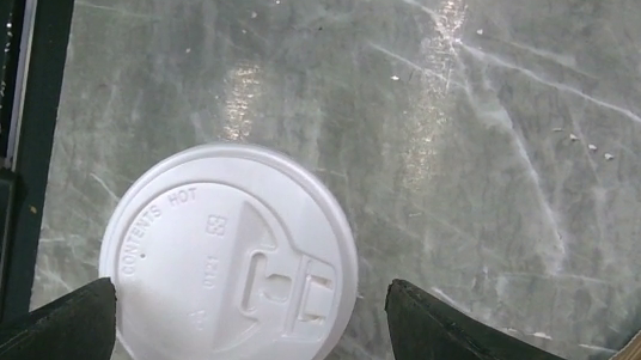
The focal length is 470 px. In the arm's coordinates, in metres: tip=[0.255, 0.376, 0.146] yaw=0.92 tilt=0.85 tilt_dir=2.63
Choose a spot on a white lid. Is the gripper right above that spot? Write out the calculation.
White lid: at (230, 252)
Spot straight below the gripper: (253, 289)
Error right in the picture ~ -0.008 m
Error up in the picture ~ 0.012 m
Picture right, in the arm's axes = (cos(yaw), sin(yaw)) = (cos(0.92), sin(0.92)) = (0.606, 0.796)
Picture up, in the arm's axes = (-sin(yaw), cos(yaw)) = (-0.796, 0.606)
Move = error right * picture right + error up * picture up = -0.008 * (0.606, 0.796) + 0.012 * (-0.796, 0.606) = (-0.014, 0.001) m
Goal = tip + move = (0.255, 0.376) + (-0.014, 0.001) = (0.241, 0.377) m
Length of the move = sqrt((-0.014)**2 + 0.001**2) = 0.014 m
Lined up (within 0.02 m)? 0.014 < 0.02, so yes
